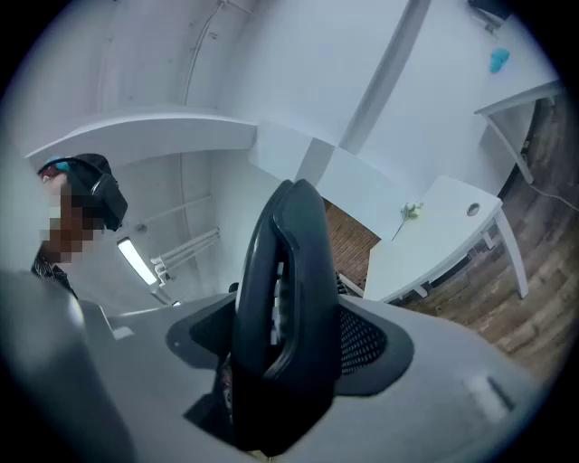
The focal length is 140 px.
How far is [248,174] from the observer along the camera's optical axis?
1313 mm

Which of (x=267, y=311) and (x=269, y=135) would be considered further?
(x=269, y=135)

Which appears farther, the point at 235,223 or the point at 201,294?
the point at 201,294

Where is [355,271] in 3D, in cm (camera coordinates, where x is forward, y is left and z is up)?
(132.7, -67.8, -44.0)

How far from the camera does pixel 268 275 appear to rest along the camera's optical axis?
0.086 m

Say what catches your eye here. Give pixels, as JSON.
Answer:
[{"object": "black telephone handset", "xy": [284, 297]}]

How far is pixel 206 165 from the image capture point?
4.890 ft

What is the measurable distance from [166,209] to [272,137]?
157.7cm

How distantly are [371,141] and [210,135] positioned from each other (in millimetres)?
1018

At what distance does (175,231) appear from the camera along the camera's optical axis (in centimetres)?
163.5

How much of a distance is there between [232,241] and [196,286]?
6.649 feet

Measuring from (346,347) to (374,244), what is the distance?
125.6 centimetres

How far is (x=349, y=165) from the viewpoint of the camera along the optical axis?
2.644 feet

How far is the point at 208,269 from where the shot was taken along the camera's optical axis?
284.8 cm

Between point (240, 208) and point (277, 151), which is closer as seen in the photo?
point (277, 151)

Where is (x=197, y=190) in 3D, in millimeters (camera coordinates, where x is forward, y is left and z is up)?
(1589, 1231, 525)

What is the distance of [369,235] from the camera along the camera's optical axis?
1101 mm

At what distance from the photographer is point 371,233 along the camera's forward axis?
3.565 ft
